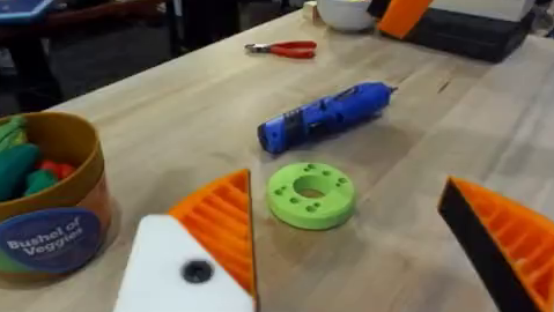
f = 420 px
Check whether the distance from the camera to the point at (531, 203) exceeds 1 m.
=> no
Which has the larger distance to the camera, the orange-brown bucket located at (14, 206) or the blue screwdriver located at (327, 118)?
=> the blue screwdriver
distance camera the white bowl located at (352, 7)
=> 0.827 m
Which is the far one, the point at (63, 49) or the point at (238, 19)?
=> the point at (63, 49)
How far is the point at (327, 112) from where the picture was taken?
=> 0.532 m
